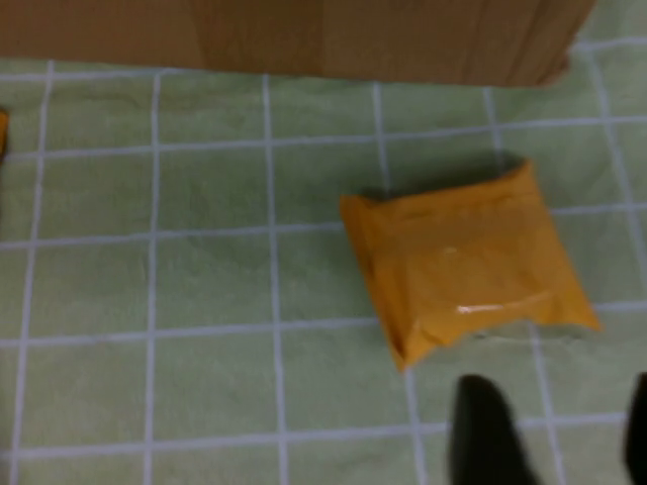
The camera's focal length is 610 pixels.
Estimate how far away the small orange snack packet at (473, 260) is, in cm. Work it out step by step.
Real size ~ 7.2 cm
Edge pixels: (369, 291), (558, 236)
Apparent size = sqrt((558 - 369)**2 + (291 - 236)**2) = 197 px
Distance = focal length * real size / apparent size = 610 * 7.2 / 197 = 22.3 cm
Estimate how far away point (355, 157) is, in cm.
25.9
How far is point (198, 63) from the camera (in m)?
0.268
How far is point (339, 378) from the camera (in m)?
0.227
